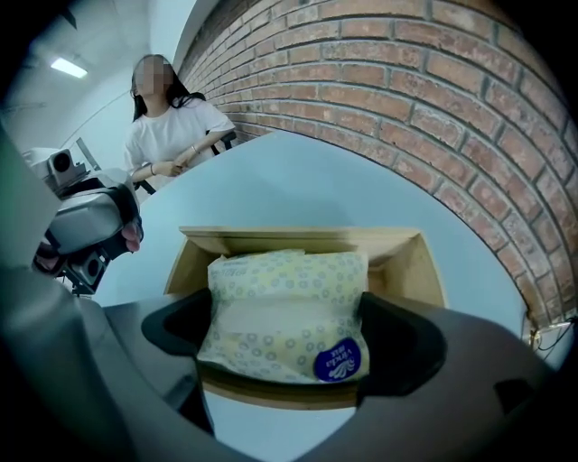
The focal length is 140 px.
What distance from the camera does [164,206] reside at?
28.0 centimetres

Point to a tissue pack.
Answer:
(284, 310)

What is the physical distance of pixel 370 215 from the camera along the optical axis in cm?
21.5

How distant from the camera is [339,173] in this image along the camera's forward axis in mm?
290

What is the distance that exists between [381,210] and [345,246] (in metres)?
0.159

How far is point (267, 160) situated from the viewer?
34.6 centimetres

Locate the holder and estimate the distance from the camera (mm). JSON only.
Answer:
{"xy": [297, 239], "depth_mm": 119}

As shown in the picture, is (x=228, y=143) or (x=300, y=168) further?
(x=228, y=143)

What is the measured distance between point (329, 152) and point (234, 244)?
1.194 ft

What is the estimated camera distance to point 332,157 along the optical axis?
33.5cm

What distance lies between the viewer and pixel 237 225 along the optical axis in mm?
225

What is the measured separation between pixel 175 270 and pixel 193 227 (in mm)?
45

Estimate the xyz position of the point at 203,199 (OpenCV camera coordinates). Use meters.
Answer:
(-0.184, -0.061, 0.274)

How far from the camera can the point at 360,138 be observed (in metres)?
0.302

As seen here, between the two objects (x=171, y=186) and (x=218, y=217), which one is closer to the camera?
(x=218, y=217)

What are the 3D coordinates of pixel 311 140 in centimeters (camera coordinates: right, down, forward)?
(8.4, -29.5, 41.2)

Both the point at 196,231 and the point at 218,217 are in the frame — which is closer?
the point at 196,231

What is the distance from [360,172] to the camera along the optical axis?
0.946 ft

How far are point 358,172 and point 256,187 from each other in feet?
0.786
